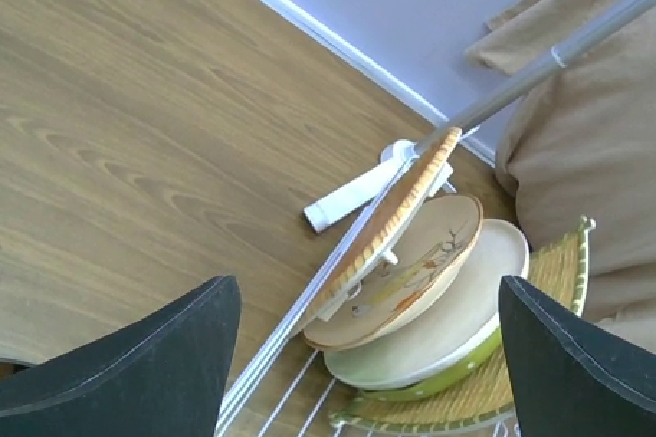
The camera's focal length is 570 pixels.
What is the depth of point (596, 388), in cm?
8.2
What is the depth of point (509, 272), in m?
0.459
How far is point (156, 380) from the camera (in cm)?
10.0
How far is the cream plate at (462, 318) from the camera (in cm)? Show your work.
Physical size ≈ 18.0 cm
Edges: (359, 386), (527, 246)
Size in pixels = √((527 − 359)² + (386 − 246)²) = 219 px
Distance from the camera = focal length × physical size / size in pixels = 570 × 18.0 / 219 = 46.8 cm
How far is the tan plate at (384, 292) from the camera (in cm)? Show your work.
Physical size ≈ 17.3 cm
Edges: (336, 349), (478, 202)
Size in pixels = √((478 − 336)² + (349 − 202)²) = 204 px
Distance from the camera = focal length × physical size / size in pixels = 570 × 17.3 / 204 = 48.3 cm
